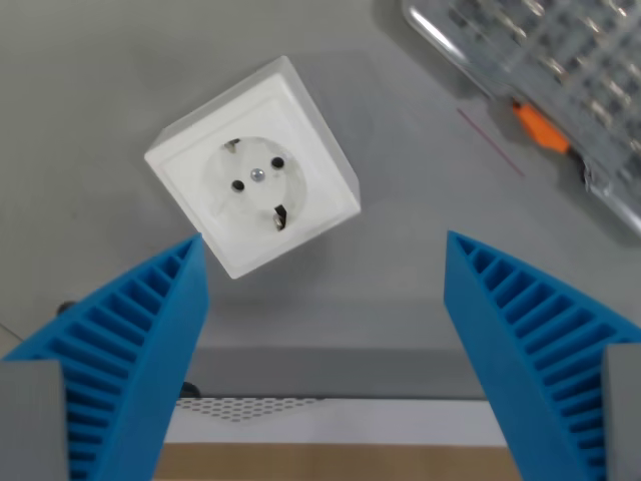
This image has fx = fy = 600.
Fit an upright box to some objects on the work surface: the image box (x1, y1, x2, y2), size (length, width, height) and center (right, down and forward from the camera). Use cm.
- white power socket: [145, 57, 361, 279]; [6.2, 6.2, 5.0]; [-2.4, -3.2, 25.0] cm

